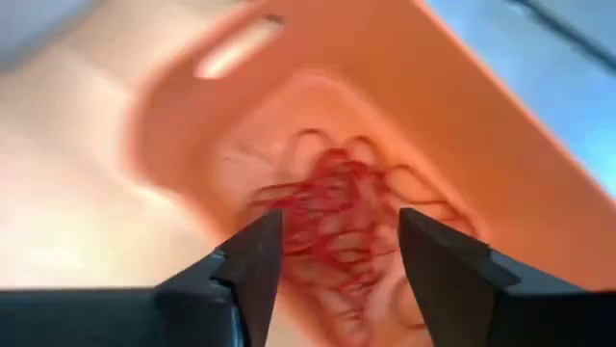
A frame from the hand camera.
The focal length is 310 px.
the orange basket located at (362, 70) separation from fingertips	127 mm.
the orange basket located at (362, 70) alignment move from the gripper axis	25 mm to the right / 46 mm up.
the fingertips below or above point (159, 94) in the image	Below.
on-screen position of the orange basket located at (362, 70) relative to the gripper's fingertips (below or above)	Above.
